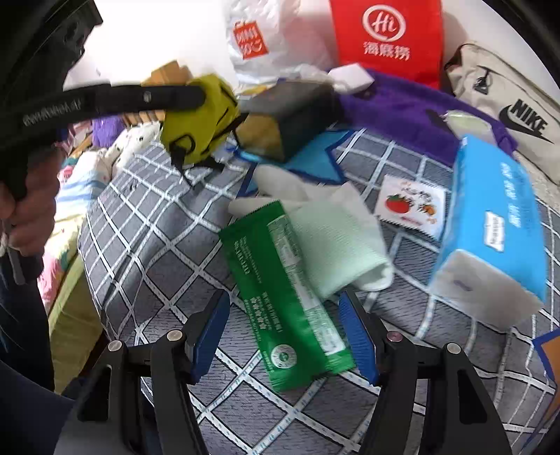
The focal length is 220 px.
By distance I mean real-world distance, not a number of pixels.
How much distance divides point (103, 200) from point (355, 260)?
1.344ft

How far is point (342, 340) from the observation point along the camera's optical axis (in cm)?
11.9

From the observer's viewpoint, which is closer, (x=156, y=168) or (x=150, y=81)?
(x=156, y=168)

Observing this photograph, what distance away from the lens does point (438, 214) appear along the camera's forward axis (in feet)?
0.50

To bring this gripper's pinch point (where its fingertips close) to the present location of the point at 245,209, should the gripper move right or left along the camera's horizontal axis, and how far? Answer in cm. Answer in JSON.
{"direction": "left", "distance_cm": 3.1}

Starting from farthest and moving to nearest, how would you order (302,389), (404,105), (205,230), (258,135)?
(404,105)
(258,135)
(205,230)
(302,389)

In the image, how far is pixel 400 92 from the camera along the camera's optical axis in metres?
0.30

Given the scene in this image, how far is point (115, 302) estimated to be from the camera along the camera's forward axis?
16.6 cm

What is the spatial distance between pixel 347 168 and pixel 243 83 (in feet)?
1.53

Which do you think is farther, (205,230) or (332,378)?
(205,230)

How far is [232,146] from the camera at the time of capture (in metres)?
0.27

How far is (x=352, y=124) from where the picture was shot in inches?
9.83

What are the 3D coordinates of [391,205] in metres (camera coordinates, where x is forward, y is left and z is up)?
(0.168, -0.092, 0.028)

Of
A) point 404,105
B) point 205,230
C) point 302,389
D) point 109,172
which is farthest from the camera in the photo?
point 109,172

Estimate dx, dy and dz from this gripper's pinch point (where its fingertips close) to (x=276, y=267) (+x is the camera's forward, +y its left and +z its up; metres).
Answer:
(0.011, 0.007, 0.017)

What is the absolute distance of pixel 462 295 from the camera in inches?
4.01

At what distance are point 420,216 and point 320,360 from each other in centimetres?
13.6

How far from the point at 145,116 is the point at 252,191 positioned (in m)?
1.37

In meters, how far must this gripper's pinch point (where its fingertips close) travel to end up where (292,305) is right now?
0.007

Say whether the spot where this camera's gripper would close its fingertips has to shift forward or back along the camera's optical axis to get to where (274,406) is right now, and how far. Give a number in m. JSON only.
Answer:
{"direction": "back", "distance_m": 0.025}

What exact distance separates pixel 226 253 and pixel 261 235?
30mm

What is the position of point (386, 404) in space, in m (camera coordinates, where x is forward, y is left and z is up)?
(0.042, -0.028, -0.047)

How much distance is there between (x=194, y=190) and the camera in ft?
0.73

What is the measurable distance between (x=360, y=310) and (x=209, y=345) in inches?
2.70

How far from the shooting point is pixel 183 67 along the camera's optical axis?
647 mm

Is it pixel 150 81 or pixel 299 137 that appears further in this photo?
pixel 150 81

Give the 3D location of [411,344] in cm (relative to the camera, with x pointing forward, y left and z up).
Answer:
(6.6, -4.9, -4.1)
